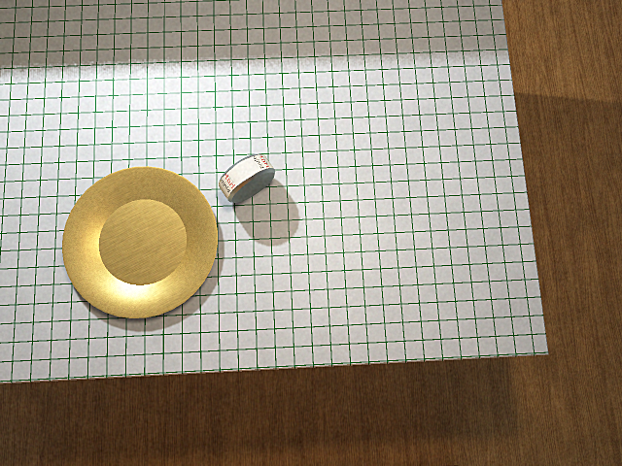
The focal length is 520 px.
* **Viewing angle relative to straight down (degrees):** 11 deg
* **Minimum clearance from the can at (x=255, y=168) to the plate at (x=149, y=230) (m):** 0.031 m
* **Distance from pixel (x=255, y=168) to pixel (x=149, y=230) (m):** 0.204 m
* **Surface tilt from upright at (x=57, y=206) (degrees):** 90 deg
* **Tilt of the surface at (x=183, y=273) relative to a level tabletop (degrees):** 17 deg
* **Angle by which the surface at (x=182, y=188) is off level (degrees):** 14 deg
